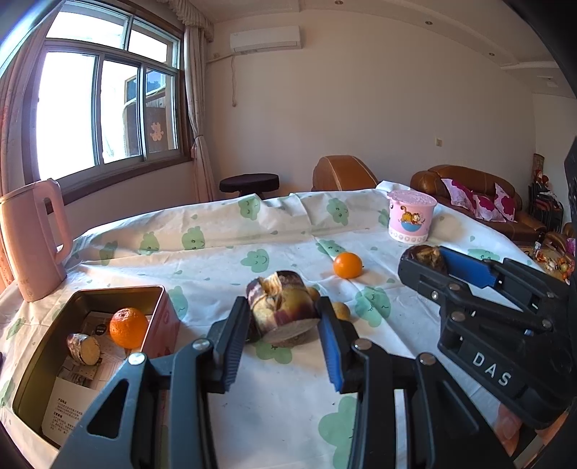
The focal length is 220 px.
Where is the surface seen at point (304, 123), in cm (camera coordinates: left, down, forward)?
(-24.9, -136.4, 215.8)

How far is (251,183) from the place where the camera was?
196.8cm

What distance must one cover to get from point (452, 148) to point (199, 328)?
3214mm

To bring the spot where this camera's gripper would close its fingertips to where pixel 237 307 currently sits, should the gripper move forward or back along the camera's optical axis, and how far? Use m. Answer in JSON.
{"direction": "back", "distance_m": 0.027}

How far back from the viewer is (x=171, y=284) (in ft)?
0.890

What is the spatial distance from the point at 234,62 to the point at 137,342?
9.284 ft

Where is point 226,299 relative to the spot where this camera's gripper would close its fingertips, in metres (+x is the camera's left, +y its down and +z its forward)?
(0.066, 0.027, 0.121)

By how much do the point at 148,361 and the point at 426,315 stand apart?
0.260 metres

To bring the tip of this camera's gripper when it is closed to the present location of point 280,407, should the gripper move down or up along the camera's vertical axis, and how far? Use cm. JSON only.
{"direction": "down", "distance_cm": 8.7}

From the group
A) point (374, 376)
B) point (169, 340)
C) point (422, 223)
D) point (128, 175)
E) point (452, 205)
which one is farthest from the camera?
point (452, 205)

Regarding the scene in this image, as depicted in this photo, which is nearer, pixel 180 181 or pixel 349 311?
pixel 349 311

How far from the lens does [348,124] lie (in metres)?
2.107

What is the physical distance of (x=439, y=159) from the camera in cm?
210.9

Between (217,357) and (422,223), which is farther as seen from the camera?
(422,223)

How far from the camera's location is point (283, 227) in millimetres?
403

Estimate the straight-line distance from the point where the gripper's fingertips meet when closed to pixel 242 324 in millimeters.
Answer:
39

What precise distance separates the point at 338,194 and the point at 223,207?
24.5 centimetres

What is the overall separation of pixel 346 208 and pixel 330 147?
2130 millimetres

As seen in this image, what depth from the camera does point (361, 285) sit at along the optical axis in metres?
0.265

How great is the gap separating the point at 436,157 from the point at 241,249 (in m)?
2.884

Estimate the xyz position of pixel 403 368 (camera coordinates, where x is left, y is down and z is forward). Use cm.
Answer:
(-4.6, 4.6, 6.4)

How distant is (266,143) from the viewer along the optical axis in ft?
7.521

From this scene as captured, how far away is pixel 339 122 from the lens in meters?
2.109

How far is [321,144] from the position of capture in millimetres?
2247

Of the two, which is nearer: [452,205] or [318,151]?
[452,205]

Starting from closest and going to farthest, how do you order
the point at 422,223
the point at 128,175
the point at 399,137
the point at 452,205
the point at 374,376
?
the point at 374,376, the point at 422,223, the point at 128,175, the point at 452,205, the point at 399,137

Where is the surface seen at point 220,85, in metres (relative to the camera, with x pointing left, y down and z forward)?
(0.725, -1.886, 1.991)
